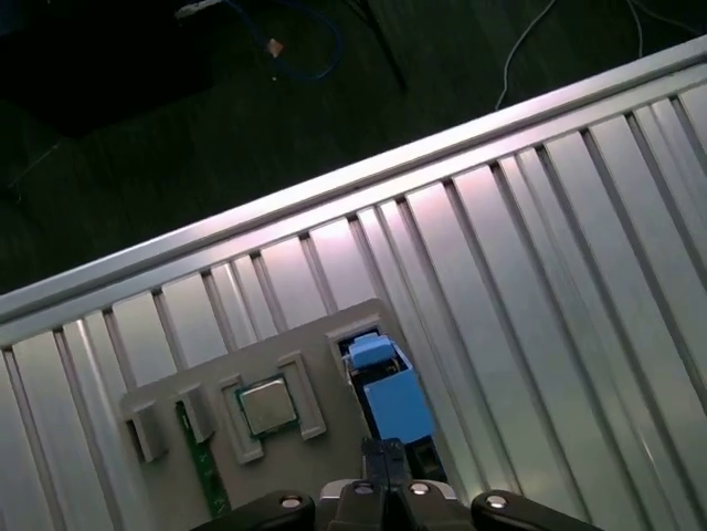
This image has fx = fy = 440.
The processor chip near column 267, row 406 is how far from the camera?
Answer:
About 30.1 cm.
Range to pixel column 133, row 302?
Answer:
About 32.5 cm.
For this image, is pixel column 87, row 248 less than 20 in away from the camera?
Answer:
No.
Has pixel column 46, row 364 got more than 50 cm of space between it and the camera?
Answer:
No.
